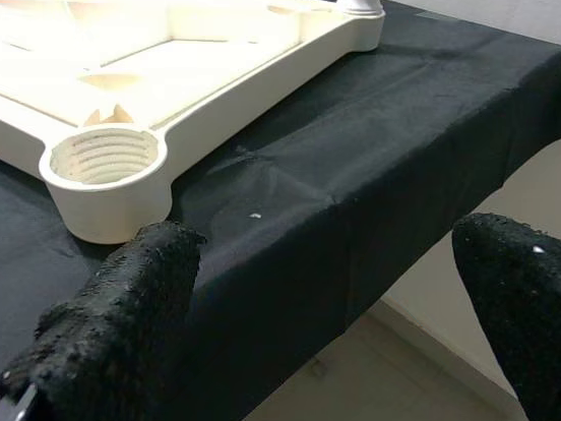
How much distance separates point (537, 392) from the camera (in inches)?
2.75

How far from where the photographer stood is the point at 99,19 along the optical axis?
41.5 centimetres

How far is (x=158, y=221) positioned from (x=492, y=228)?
182 mm

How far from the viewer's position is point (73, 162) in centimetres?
22.1

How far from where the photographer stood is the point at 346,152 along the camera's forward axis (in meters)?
0.297

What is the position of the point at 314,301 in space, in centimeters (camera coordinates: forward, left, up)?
(25.4, -2.1, -5.6)

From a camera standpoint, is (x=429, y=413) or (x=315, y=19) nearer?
(x=315, y=19)

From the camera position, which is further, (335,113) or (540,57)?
(540,57)

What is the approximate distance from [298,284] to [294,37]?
0.306 m

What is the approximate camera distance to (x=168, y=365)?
3.25 inches

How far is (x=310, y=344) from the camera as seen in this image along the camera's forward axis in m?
0.264

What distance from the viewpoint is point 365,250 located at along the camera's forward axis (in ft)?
0.909

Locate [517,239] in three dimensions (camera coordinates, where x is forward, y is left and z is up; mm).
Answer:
(78, -46, -6)

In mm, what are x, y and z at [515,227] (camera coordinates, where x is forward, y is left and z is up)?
(83, -48, -3)

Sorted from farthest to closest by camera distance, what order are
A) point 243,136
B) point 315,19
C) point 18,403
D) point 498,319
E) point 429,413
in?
point 429,413 > point 315,19 > point 243,136 > point 498,319 > point 18,403

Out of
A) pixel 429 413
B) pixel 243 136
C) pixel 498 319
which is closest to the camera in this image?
pixel 498 319

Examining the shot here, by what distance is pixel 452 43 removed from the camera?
1.610 ft

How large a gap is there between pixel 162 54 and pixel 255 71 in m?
0.147

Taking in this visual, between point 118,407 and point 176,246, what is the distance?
0.107 feet

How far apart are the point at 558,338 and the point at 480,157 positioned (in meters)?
0.340

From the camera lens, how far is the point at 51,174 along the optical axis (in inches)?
7.88

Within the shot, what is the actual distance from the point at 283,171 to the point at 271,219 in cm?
4.9

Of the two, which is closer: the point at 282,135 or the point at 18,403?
the point at 18,403
